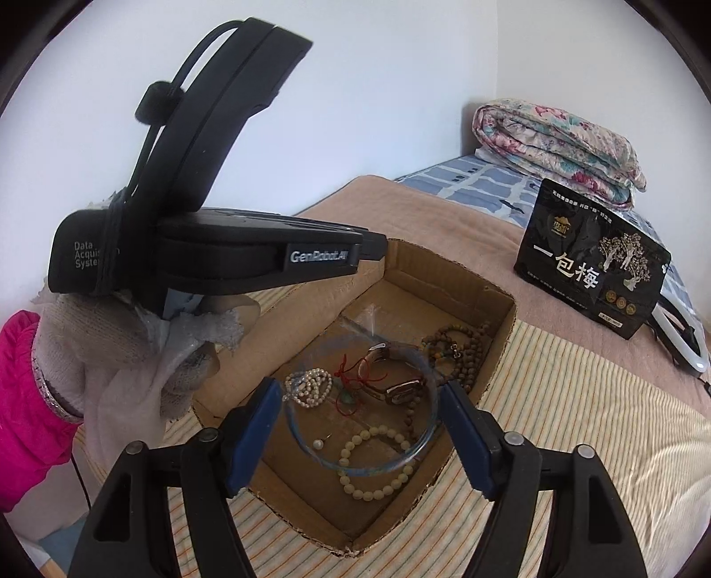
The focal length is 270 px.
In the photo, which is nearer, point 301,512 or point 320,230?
point 320,230

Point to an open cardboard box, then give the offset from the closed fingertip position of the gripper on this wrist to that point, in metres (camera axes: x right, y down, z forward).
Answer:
(502,343), offset (0.119, -0.008, 0.073)

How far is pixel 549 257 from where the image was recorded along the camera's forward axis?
0.998ft

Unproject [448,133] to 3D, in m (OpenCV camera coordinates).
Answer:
(0.331, -0.637, 0.804)

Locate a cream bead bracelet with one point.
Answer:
[378,463]

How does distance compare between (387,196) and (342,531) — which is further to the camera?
(387,196)

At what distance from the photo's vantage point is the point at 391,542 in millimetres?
145

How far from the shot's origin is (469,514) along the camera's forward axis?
154 mm

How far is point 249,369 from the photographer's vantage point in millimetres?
223

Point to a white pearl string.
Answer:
(309, 387)

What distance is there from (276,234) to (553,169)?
112.0cm

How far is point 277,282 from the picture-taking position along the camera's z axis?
0.079 metres

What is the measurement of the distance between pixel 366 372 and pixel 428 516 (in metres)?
0.137

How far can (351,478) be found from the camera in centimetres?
17.8

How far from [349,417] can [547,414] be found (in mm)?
192

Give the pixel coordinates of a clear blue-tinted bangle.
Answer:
(311, 438)

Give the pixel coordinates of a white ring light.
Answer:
(685, 338)

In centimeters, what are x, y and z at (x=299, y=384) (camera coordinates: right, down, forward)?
(-5.0, 6.5, 22.8)

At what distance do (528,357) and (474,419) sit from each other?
22.8cm

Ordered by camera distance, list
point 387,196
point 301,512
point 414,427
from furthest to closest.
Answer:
point 387,196
point 414,427
point 301,512

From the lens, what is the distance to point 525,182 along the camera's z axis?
2.424 ft

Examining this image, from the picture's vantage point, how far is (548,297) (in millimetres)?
323
